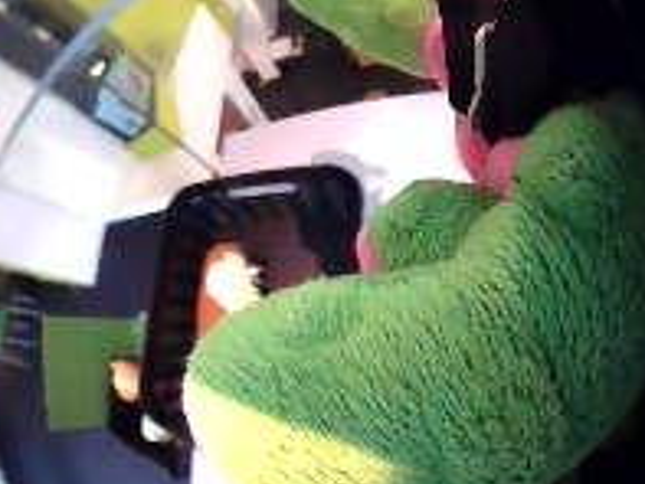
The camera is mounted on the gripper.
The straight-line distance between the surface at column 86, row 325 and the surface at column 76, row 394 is 24.7cm.
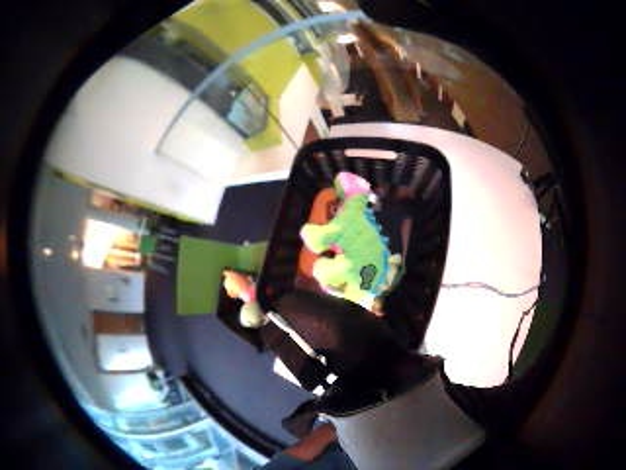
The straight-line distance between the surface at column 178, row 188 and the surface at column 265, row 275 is 176.0cm.
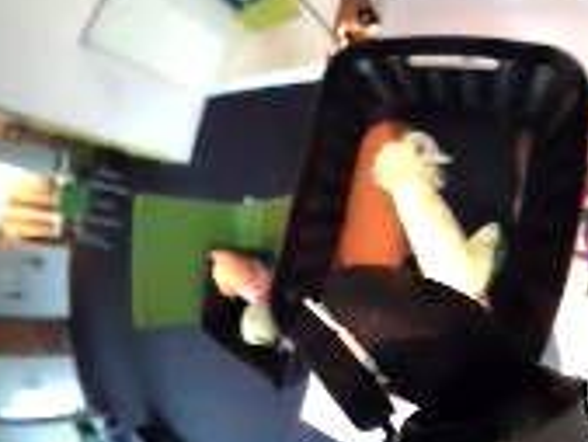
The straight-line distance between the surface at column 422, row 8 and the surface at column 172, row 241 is 85.9cm.
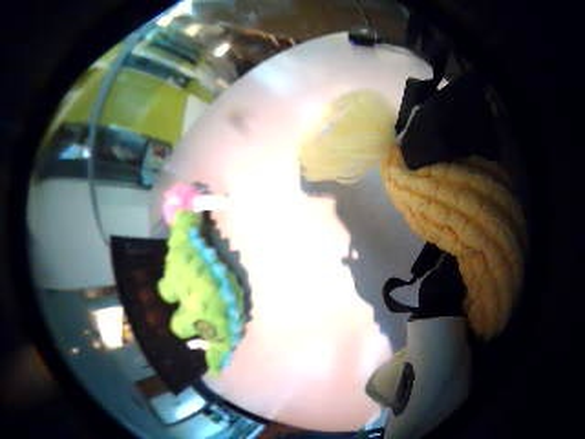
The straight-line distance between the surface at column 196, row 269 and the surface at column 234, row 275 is 4.3cm.
